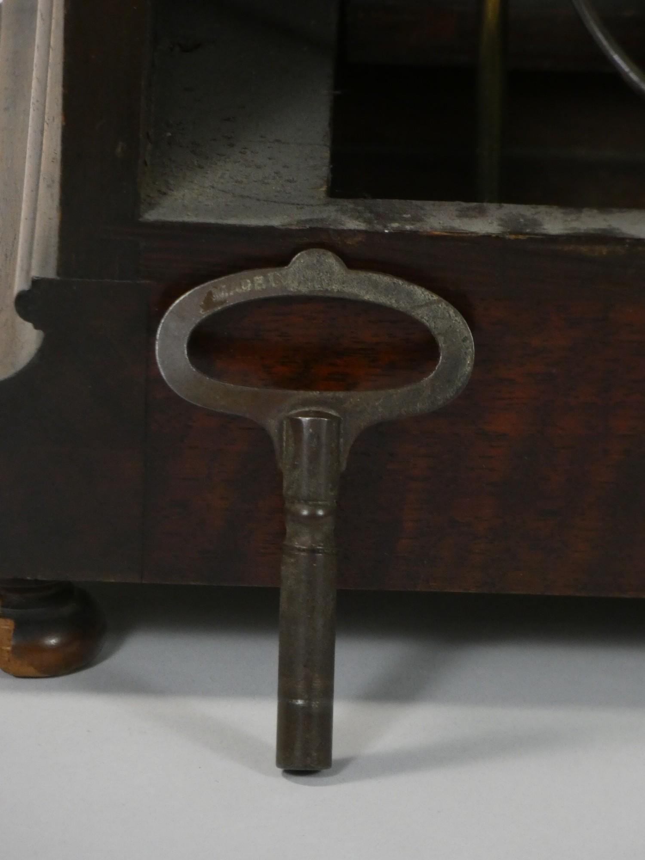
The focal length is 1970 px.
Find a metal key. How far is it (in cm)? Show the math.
Location: (311, 459)
Edge pixels: (302, 769), (315, 248)
Size in the image = √((315 − 302)² + (769 − 248)²) = 521 px
Physical size ≈ 6.8 cm
Depth = focal length × physical size ÷ size in the image = 1970 × 6.8 ÷ 521 = 25.7 cm
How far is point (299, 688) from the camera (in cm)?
25.2
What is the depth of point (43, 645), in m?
0.28
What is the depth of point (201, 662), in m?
0.29
